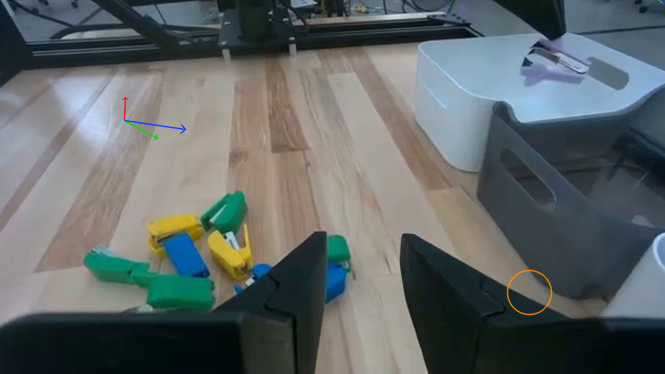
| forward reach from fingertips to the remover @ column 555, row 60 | 25.3 centimetres |
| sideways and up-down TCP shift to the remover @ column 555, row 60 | 20.5 centimetres to the right and 5.7 centimetres up |
